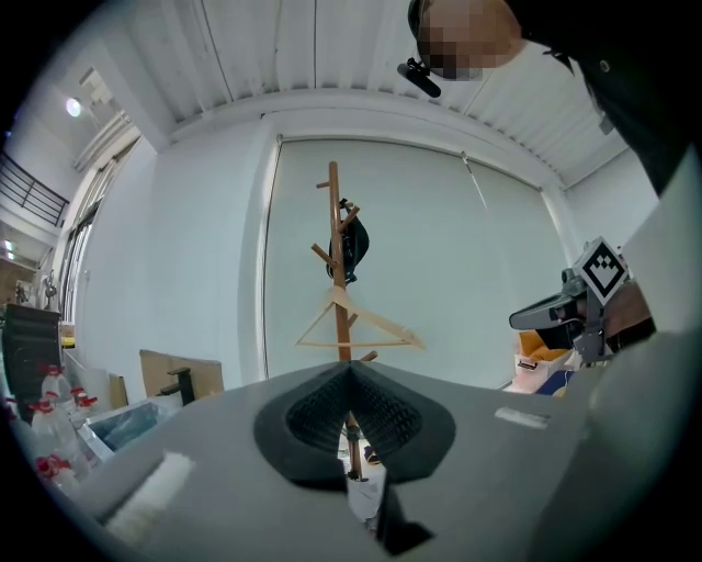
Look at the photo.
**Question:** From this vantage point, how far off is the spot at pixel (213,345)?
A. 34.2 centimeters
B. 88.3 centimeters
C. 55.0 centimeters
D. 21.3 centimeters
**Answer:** C.

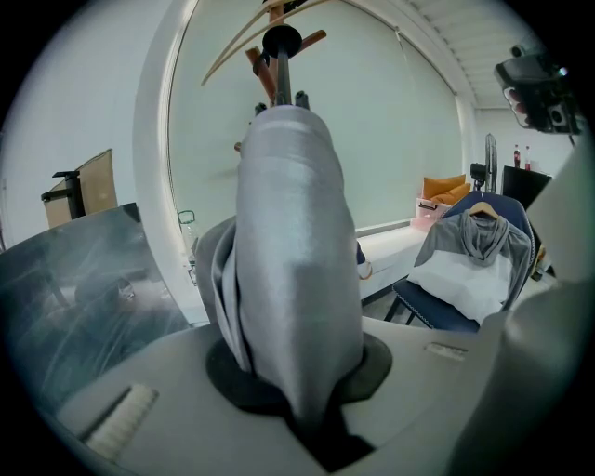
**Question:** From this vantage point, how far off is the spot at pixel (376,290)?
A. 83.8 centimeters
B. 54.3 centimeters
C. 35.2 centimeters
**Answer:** A.

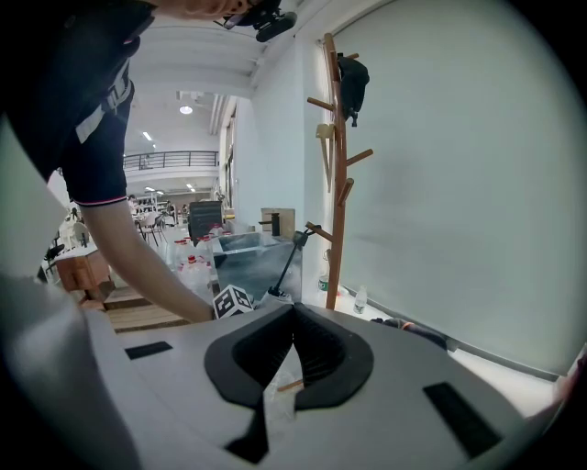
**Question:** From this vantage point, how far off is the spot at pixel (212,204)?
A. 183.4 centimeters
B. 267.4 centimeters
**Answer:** A.

